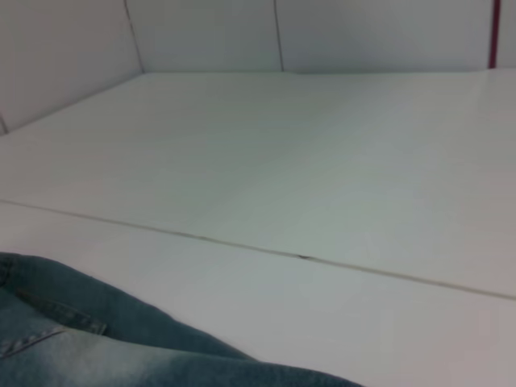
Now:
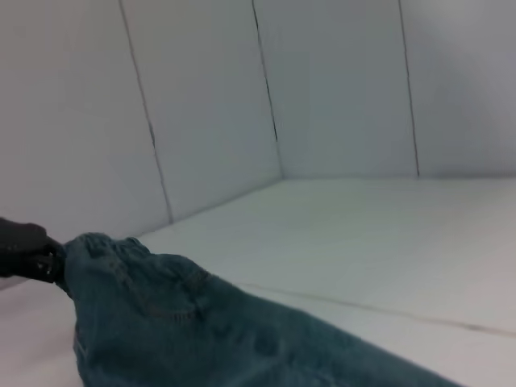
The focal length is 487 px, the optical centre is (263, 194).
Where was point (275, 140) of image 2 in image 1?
[129, 28]
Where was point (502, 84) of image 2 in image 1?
out of view
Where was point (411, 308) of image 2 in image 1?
[249, 238]
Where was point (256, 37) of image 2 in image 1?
out of view
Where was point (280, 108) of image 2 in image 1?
out of view
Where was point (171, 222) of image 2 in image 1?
[5, 131]
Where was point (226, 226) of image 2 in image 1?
[71, 136]
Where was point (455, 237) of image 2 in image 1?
[306, 148]
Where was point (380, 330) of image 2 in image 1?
[214, 267]
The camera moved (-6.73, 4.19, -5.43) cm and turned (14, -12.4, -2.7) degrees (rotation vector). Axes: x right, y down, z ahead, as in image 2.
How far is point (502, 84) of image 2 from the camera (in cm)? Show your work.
Same point in image 1: out of view, so can't triangulate
Estimated depth ≈ 88.5 cm
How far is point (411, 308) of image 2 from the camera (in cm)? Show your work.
Same point in image 1: (249, 238)
Lens distortion: small
With the camera's turn undone = (249, 238) rotated by (-14, 12.4, 2.7) degrees = (353, 367)
Shift in y = 367 − 308 = 59 px
Pixels from centre = 367 − 194 = 173 px
Depth = (focal length × move down − pixels from centre × move ahead) ÷ shift = (487 × 4.19 − 173 × (-5.43)) ÷ 59 = (2040.53 − (-939.39)) ÷ 59 = 2979.92 ÷ 59 = 50.5 cm
